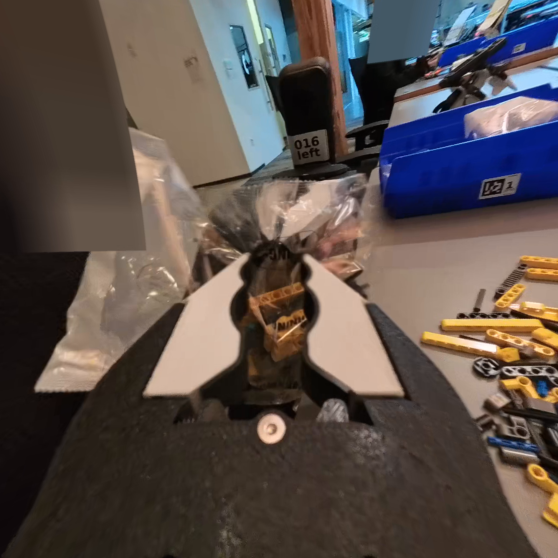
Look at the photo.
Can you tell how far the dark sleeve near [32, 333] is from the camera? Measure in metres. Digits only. 0.176
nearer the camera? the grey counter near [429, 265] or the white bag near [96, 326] white bag
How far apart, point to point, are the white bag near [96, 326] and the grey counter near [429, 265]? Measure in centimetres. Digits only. 34.4
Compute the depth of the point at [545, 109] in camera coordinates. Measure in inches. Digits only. 14.5
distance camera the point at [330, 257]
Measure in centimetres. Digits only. 15.0
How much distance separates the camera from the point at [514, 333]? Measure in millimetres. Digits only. 209
